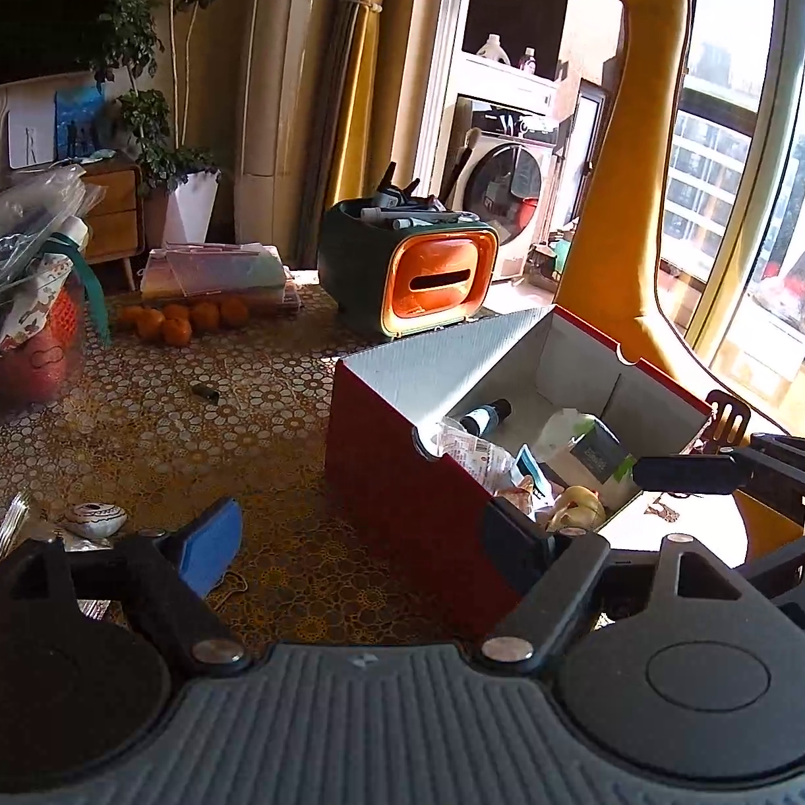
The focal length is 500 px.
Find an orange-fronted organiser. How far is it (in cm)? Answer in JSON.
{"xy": [438, 278], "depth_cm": 58.1}
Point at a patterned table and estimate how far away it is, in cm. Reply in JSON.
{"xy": [158, 436], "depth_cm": 42.1}
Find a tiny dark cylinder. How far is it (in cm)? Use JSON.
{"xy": [206, 391], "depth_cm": 47.7}
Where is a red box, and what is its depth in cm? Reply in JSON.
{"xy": [409, 489], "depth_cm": 32.1}
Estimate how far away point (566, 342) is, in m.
0.496
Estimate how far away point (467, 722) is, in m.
0.045
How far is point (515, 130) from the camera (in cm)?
181.2
